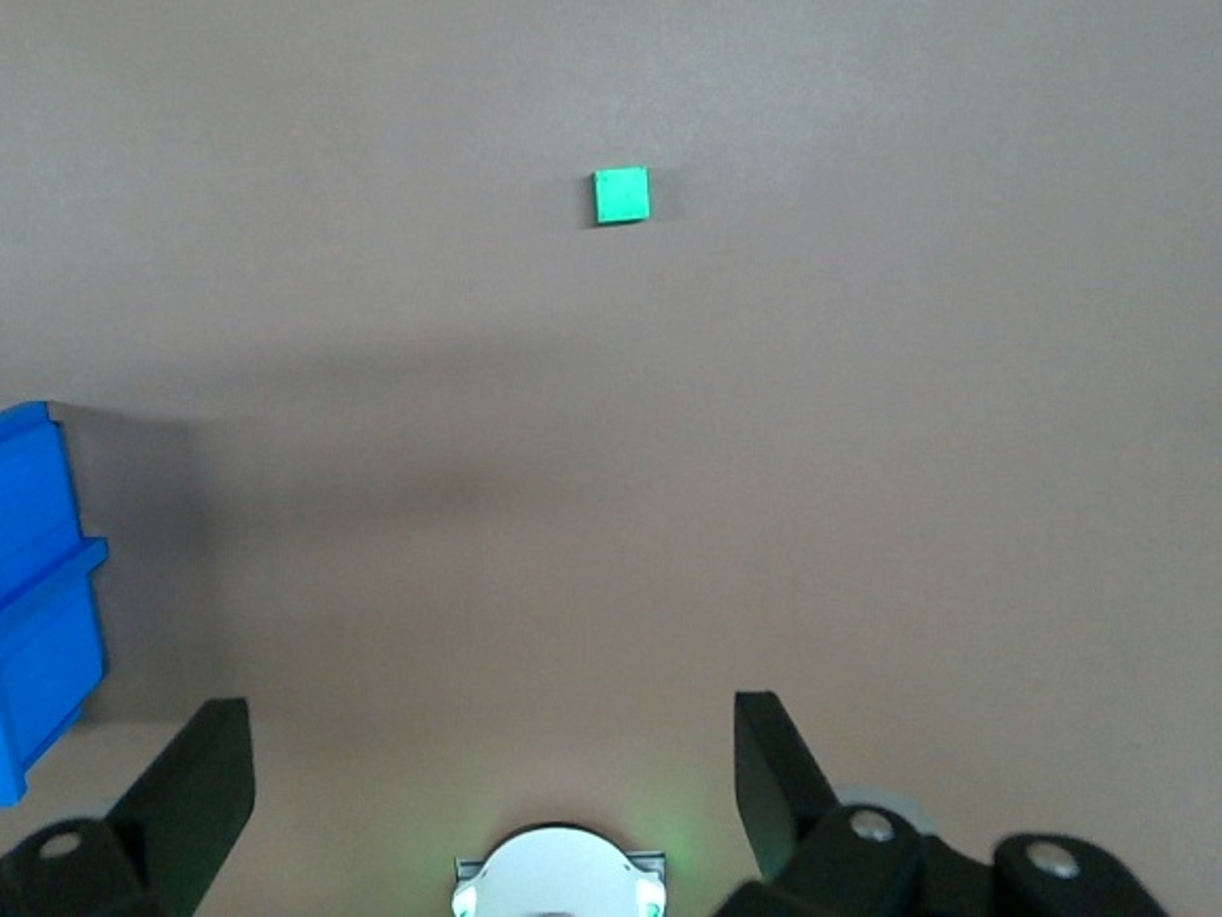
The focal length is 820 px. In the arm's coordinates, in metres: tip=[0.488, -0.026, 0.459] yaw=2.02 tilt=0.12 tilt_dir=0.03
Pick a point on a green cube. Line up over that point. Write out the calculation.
Green cube: pixel (620, 185)
Spot straight below the gripper: (559, 349)
Gap right in the picture: about 0.043 m
Gap up in the picture: about 0.117 m
Picture right, in the arm's axes = (cos(yaw), sin(yaw)) = (cos(2.02), sin(2.02)) = (-0.434, 0.901)
Picture up, in the arm's axes = (-sin(yaw), cos(yaw)) = (-0.901, -0.434)
Move = gap right * picture right + gap up * picture up = 0.043 * (-0.434, 0.901) + 0.117 * (-0.901, -0.434) = (-0.124, -0.012) m
New position = tip + move = (0.488, -0.026) + (-0.124, -0.012) = (0.364, -0.038) m
Length of the move = sqrt((-0.124)^2 + (-0.012)^2) = 0.125 m
Lined up before the move (within 0.02 m)? 0.125 >= 0.02, so no
